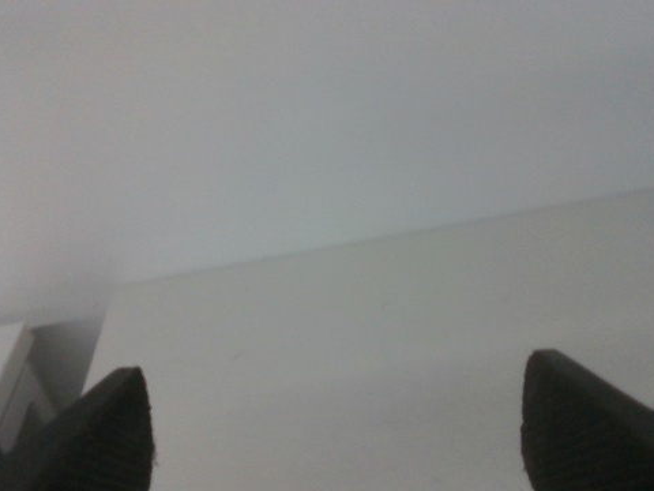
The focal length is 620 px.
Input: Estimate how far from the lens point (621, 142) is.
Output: 69.7 centimeters
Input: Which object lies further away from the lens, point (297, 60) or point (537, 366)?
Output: Point (297, 60)
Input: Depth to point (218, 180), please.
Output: 65.8 centimeters
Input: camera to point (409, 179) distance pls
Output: 68.5 centimeters
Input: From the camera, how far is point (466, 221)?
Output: 72.3 centimeters
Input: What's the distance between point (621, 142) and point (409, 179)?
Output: 24.2 centimeters
